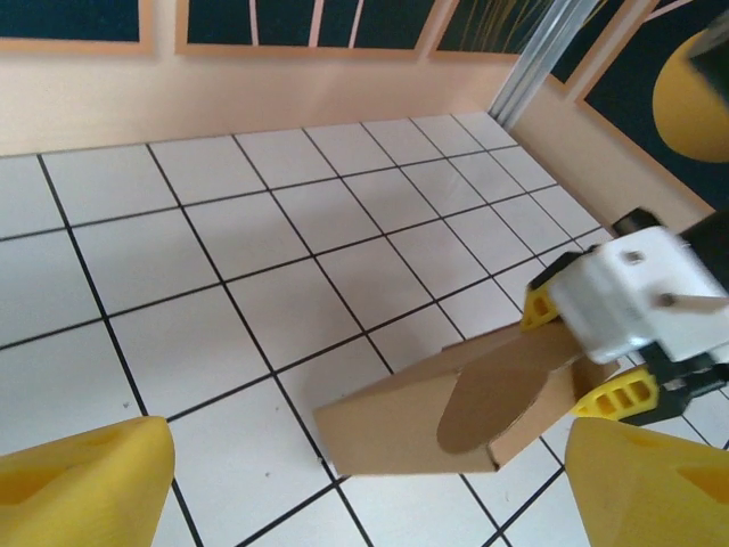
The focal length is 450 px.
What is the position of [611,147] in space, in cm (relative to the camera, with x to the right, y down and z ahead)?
(39.9, -20.6, 71.7)

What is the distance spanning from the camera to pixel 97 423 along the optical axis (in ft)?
1.020

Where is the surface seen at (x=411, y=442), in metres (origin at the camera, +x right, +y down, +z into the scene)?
(0.028, 0.094, 0.253)

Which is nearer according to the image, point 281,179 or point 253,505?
point 253,505

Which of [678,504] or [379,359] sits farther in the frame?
[379,359]

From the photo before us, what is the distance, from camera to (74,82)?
15.74 inches

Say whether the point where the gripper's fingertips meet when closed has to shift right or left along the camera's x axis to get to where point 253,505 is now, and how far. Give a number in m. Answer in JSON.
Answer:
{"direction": "left", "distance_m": 0.078}

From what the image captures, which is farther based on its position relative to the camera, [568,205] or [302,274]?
[568,205]

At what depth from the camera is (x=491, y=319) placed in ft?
1.657

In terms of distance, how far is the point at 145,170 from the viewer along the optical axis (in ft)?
1.522

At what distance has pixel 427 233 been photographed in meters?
0.559

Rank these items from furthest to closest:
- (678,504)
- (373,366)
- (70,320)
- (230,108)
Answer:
(230,108) > (373,366) > (70,320) > (678,504)

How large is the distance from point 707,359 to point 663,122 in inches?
23.42

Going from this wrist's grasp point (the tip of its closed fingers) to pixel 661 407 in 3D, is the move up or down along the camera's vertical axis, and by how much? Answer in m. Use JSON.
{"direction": "down", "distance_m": 0.031}

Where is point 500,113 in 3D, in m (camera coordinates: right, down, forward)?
(0.254, -0.299, 0.825)

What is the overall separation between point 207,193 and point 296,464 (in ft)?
0.949

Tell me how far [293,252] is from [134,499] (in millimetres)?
392

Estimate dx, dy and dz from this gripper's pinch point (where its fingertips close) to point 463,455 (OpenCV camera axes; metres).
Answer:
(0.047, 0.053, 0.124)

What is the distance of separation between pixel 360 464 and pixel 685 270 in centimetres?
22.2

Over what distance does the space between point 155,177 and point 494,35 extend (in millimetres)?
534

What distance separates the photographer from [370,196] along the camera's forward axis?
0.565 meters

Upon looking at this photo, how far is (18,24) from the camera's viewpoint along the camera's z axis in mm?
347

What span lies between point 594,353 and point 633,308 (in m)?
0.028

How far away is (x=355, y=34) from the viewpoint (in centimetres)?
53.3

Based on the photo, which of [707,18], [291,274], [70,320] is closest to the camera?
[70,320]

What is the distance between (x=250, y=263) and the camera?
0.439m

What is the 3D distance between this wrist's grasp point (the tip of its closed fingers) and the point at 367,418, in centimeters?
19.8
